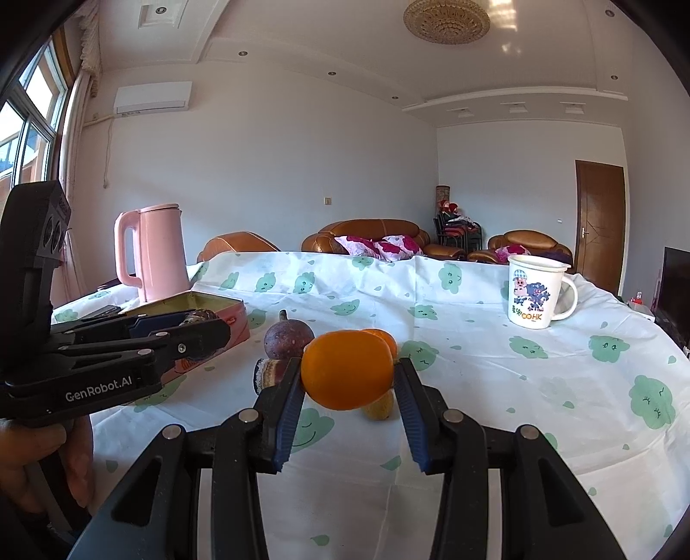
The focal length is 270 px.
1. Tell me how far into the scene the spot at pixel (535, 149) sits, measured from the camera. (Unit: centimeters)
The spot at pixel (535, 149) sits about 294.8 cm away.
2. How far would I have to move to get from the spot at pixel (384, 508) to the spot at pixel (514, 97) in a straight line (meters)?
Just about 4.333 m.
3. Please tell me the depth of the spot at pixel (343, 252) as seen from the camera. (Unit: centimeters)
274.9 cm.
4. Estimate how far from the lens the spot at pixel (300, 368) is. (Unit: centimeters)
Estimated at 10.7 cm.
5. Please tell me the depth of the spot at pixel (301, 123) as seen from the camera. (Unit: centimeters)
Roughly 263.7 cm.
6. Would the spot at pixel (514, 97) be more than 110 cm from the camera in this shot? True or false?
true
